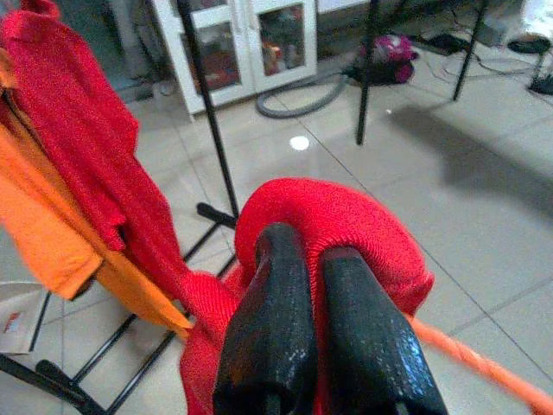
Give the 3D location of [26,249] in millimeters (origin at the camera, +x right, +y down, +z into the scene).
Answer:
(-288, 47, 398)

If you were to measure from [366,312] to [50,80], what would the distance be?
0.557 m

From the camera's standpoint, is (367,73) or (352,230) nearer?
(352,230)

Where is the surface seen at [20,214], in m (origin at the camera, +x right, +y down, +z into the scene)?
(-0.298, 0.007, 0.402)

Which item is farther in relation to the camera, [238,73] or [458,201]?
[238,73]

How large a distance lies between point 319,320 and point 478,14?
1390 millimetres

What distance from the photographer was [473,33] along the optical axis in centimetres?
120.5

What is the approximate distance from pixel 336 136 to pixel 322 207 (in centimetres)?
127.3

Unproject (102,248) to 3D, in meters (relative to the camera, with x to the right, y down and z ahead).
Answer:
(-0.259, 0.059, 0.514)

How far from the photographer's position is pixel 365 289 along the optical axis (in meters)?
0.067

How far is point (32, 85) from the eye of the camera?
433 millimetres

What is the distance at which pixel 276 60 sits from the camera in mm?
1451

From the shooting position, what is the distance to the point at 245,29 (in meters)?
1.316

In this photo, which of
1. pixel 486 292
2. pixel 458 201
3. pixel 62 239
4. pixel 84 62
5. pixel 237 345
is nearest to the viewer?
pixel 237 345

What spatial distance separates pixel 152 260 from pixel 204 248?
44.7 cm

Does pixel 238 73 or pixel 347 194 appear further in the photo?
pixel 238 73

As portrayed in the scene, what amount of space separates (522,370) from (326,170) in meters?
0.755

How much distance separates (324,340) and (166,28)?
1.382 metres

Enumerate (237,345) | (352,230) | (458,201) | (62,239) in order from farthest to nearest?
(458,201)
(62,239)
(352,230)
(237,345)

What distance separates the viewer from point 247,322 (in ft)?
0.204

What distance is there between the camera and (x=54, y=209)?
0.444 meters

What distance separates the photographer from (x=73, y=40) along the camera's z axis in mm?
548

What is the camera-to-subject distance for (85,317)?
93.6 centimetres
